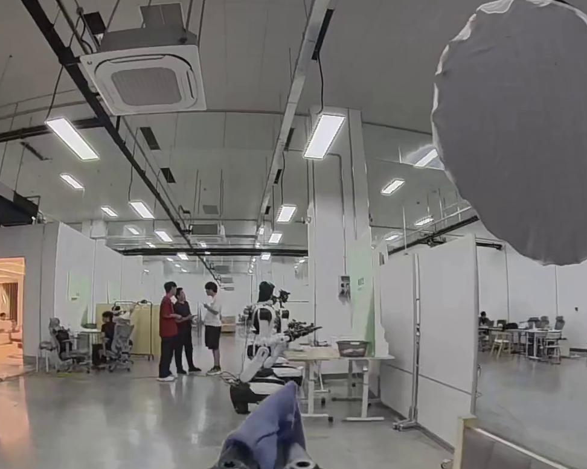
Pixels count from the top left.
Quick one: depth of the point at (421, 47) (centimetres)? 481.1 cm from the camera.
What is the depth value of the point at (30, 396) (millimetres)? Roughly 3428 mm from the viewpoint.
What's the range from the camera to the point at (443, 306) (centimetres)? About 280.1 cm from the camera.
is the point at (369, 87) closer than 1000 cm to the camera yes
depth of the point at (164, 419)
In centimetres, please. Depth: 324.5 cm.
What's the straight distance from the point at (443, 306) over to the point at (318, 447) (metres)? Roughly 1.668 m in a straight line.
